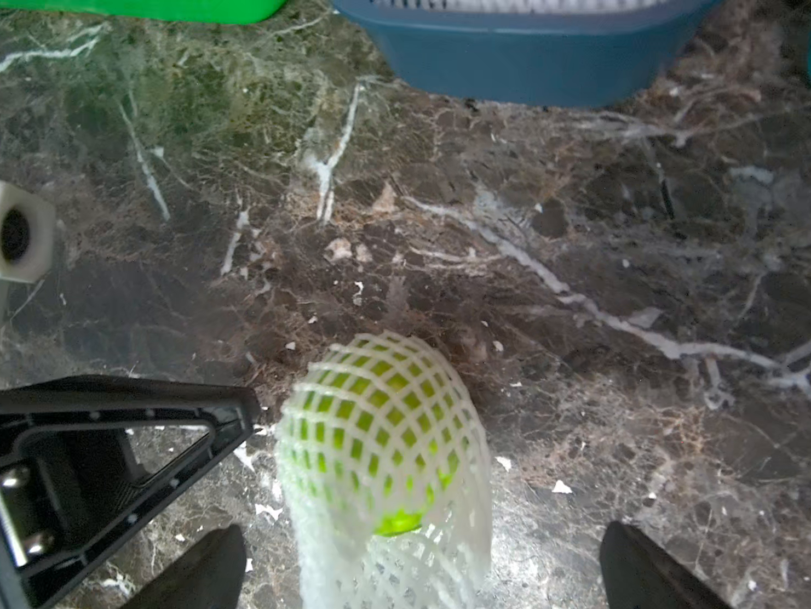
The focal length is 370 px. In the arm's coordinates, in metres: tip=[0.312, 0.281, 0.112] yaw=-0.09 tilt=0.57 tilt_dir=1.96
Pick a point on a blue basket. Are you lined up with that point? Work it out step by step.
Blue basket: pixel (569, 60)
Where the gripper would land: (472, 451)
Offset right in the picture ≈ 0.041 m
Offset up in the picture ≈ 0.143 m
Picture right, in the arm's axes = (cos(yaw), sin(yaw)) = (cos(-0.09), sin(-0.09)) = (0.996, -0.090)
Picture up, in the arm's axes = (-sin(yaw), cos(yaw)) = (0.090, 0.996)
Move = offset right × picture right + offset up × picture up = 0.041 × (0.996, -0.090) + 0.143 × (0.090, 0.996) = (0.054, 0.139) m
New position = tip + move = (0.312, 0.281) + (0.054, 0.139) = (0.366, 0.420) m
Distance to move = √(0.054² + 0.139²) = 0.149 m
Lined up (within 0.02 m)? 0.149 ≥ 0.02, so no
